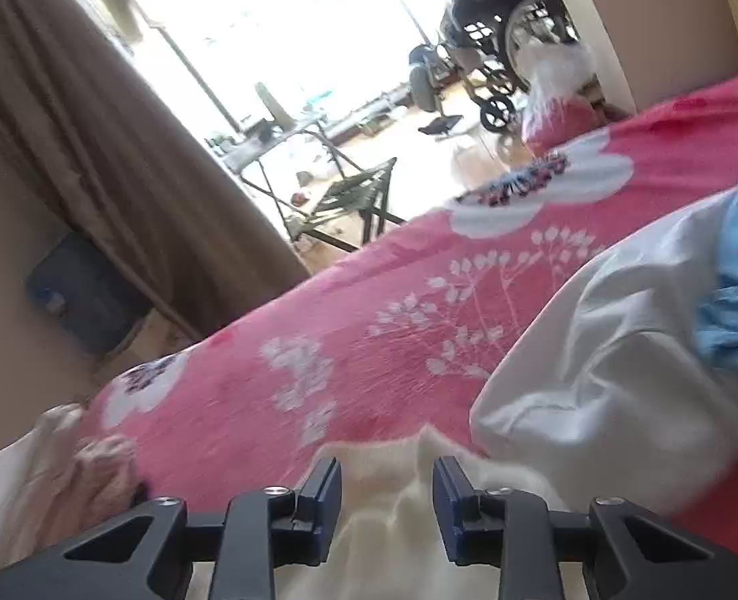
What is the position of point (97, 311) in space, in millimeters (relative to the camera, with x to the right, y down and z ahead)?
(-871, 19, 1455)

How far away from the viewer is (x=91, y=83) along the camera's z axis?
1222 millimetres

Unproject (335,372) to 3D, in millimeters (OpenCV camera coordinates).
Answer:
(-29, 63, 440)

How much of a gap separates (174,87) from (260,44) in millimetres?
774

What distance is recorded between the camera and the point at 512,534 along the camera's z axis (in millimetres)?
73

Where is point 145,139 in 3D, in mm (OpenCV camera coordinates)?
(-665, -489, 1348)

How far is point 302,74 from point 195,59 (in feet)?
2.444

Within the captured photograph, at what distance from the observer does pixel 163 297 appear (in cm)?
160.6

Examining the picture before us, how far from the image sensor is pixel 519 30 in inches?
61.10

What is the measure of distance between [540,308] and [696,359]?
0.490 ft

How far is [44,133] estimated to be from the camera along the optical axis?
1242mm

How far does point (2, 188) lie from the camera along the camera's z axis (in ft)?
4.419

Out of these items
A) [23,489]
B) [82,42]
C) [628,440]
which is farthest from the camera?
[82,42]

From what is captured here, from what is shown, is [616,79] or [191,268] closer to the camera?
[616,79]

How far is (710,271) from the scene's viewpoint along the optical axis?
0.241m

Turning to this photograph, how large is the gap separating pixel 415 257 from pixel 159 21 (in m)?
2.209

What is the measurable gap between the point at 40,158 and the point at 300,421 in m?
1.396

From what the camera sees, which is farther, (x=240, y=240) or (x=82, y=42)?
(x=240, y=240)

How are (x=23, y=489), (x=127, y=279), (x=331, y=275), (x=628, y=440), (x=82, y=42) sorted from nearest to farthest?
(x=628, y=440), (x=23, y=489), (x=331, y=275), (x=82, y=42), (x=127, y=279)

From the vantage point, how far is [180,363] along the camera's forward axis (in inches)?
25.66

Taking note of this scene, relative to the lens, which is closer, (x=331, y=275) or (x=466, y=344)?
(x=466, y=344)

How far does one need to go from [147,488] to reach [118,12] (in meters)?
2.154

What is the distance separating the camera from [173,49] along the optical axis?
2107 millimetres
